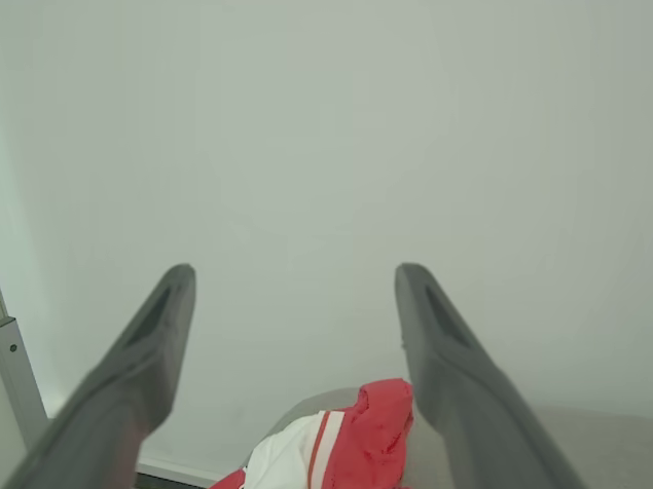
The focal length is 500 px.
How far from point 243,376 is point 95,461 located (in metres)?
0.69

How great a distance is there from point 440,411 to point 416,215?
0.52 metres

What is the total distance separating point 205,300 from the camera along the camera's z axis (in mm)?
717

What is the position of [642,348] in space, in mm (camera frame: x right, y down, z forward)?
(336, 112, 543)

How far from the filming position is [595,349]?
558 millimetres

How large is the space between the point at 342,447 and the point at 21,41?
75.7 centimetres

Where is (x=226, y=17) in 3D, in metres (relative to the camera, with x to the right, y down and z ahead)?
(-0.122, -0.278, 0.610)

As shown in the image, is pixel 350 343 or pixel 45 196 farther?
pixel 45 196

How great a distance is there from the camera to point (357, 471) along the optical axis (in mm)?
338

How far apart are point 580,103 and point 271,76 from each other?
338 mm

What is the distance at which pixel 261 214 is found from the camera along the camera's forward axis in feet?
2.16

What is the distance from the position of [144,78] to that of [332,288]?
1.254ft

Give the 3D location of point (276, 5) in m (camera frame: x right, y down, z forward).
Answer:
(-0.059, -0.280, 0.588)

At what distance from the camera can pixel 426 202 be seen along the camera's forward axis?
58.6 centimetres

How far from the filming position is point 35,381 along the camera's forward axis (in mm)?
815

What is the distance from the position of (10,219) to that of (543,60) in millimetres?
812

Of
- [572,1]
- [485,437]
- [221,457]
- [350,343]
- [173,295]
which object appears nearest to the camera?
[485,437]

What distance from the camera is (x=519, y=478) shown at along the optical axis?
6.6 cm

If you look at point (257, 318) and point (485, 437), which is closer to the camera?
point (485, 437)

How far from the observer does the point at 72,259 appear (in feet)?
2.59

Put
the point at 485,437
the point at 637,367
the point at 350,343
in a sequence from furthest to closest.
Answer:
the point at 350,343 > the point at 637,367 > the point at 485,437

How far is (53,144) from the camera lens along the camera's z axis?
0.75 metres
